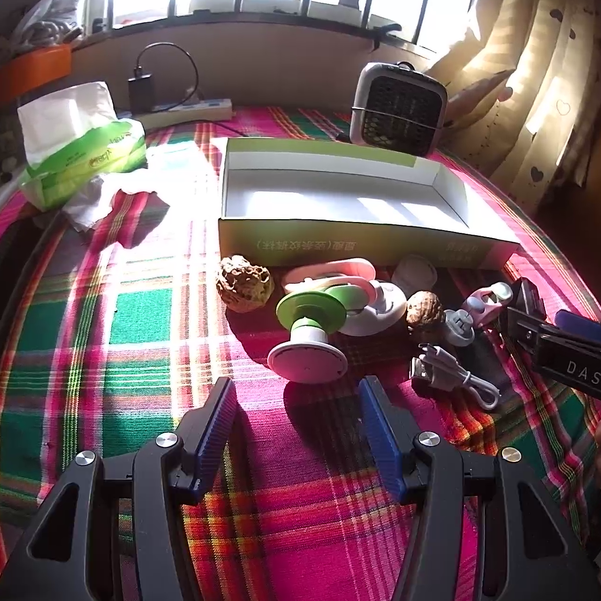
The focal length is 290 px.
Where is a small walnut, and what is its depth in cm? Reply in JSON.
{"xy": [245, 287], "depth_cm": 13.7}
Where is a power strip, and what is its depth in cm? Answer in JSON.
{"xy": [214, 108], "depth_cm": 36.1}
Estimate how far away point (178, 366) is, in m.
0.130
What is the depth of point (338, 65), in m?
0.462
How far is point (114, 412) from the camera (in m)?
0.109
